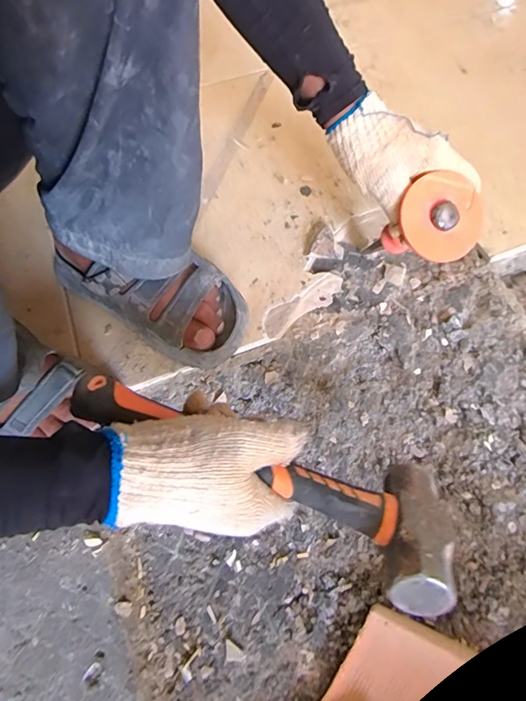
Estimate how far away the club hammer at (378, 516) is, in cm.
30.4
